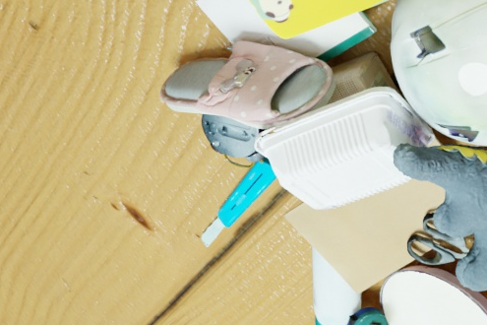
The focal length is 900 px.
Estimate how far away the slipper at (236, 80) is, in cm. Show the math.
Edges: (177, 69), (324, 100)
Actual size across the view ~ 17.5 cm
Size in pixels = sqrt((324 - 177)**2 + (100 - 69)**2) = 150 px
Depth = focal length * actual size / size in pixels = 900 * 17.5 / 150 = 105.0 cm
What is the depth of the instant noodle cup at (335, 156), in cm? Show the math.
Edges: (278, 181), (422, 120)
Actual size across the view ~ 17.1 cm
Size in pixels = sqrt((422 - 278)**2 + (181 - 120)**2) = 156 px
Depth = focal length * actual size / size in pixels = 900 * 17.1 / 156 = 98.7 cm
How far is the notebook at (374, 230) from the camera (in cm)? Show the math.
Edges: (290, 224), (444, 192)
Actual size across the view ~ 19.0 cm
Size in pixels = sqrt((444 - 290)**2 + (224 - 192)**2) = 157 px
Depth = focal length * actual size / size in pixels = 900 * 19.0 / 157 = 108.9 cm
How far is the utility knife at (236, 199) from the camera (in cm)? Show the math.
Edges: (270, 165), (201, 239)
Actual size across the view ~ 13.9 cm
Size in pixels = sqrt((270 - 201)**2 + (239 - 165)**2) = 101 px
Depth = focal length * actual size / size in pixels = 900 * 13.9 / 101 = 123.9 cm
